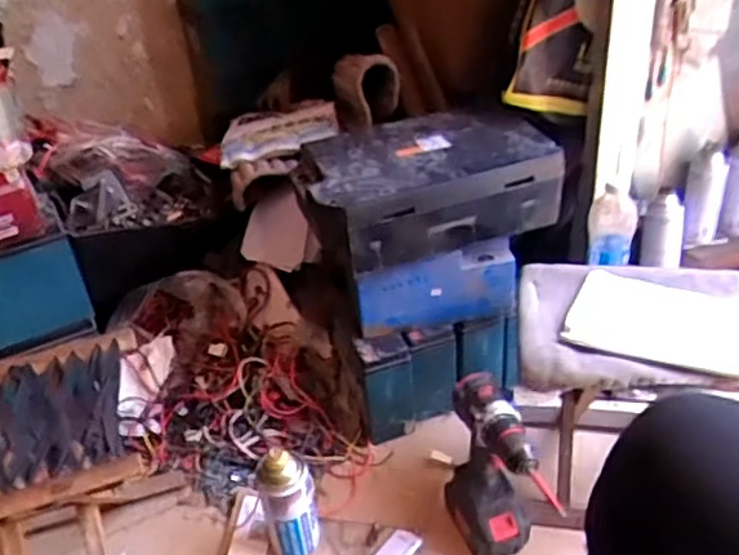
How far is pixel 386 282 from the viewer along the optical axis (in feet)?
3.486

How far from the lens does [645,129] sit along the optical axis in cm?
119.4

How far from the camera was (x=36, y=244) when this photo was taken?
3.552 feet

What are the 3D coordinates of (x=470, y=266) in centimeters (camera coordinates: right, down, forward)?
(14.8, -1.6, 108.9)

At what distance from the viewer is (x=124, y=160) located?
1.331 m

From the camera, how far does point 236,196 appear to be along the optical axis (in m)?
1.262

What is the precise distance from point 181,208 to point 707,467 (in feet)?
3.616

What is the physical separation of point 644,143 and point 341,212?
563mm

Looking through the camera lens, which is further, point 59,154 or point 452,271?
point 59,154

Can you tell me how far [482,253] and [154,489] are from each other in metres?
0.596

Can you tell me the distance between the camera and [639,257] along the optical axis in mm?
1257

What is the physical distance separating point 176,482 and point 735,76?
1121 mm

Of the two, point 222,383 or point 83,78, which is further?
point 83,78

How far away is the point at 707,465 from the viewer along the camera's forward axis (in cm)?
43.4

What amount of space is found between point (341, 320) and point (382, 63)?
429 millimetres

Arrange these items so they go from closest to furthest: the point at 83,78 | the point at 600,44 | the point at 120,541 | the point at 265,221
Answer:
the point at 120,541 < the point at 600,44 < the point at 265,221 < the point at 83,78

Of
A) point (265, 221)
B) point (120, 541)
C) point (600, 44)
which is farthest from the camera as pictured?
point (265, 221)

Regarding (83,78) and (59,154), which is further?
(83,78)

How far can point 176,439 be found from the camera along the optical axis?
116.9cm

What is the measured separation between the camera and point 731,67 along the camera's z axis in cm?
124.1

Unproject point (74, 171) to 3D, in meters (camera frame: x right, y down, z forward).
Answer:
(-0.527, -0.190, 1.333)

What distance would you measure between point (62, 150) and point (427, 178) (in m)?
0.691

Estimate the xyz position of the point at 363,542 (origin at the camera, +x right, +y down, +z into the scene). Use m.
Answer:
(-0.009, 0.361, 1.018)
